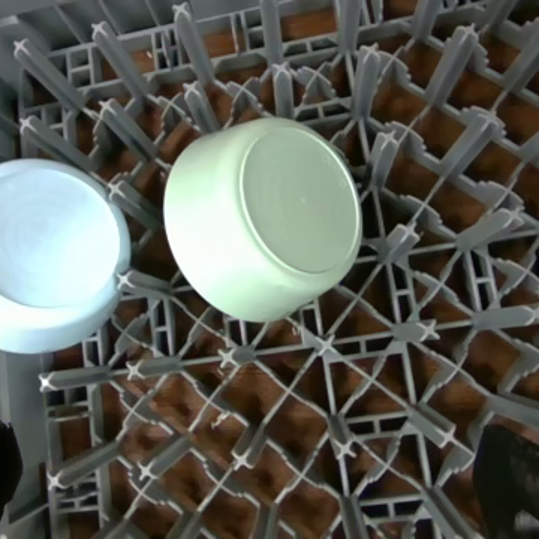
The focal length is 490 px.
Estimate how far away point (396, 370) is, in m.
0.322
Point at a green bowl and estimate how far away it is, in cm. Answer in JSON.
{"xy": [262, 217], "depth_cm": 24.0}
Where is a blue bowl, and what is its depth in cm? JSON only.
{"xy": [39, 255], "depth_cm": 26.5}
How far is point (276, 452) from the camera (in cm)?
32.8
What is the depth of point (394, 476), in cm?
31.3
